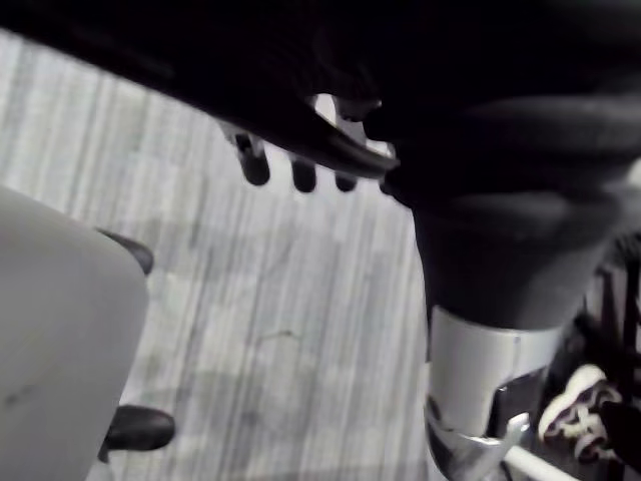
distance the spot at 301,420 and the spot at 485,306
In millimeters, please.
773 millimeters
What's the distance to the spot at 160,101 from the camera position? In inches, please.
22.4 inches
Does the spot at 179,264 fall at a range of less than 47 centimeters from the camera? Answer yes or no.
no
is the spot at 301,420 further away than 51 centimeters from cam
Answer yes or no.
yes
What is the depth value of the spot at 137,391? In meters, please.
0.562 meters
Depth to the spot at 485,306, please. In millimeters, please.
69 millimeters
